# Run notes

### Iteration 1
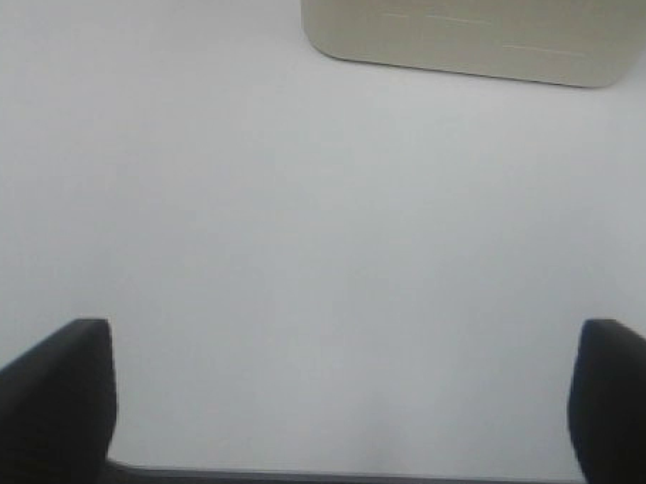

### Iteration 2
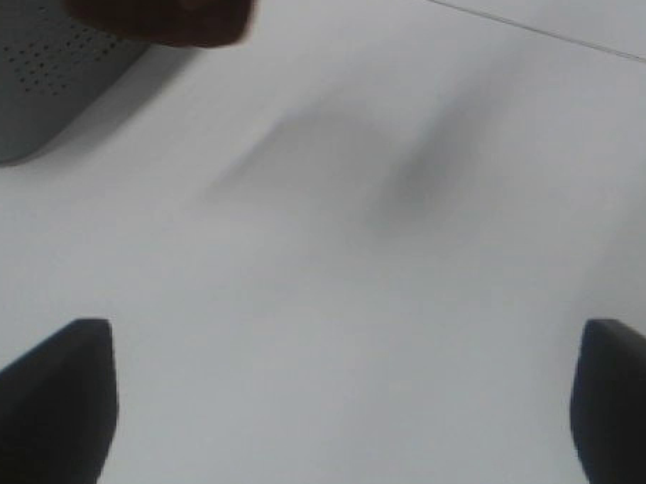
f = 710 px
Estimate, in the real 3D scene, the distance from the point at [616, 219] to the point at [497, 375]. roughly 12.9 cm
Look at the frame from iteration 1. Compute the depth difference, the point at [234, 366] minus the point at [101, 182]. -5.7 cm.
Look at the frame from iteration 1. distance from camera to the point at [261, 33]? Close to 48.1 cm.
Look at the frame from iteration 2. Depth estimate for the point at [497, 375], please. Roughly 37.2 cm from the viewpoint.
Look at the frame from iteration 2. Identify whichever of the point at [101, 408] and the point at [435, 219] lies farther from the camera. The point at [435, 219] is further away.
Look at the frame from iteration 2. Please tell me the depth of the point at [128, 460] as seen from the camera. Somewhere near 36.5 cm.
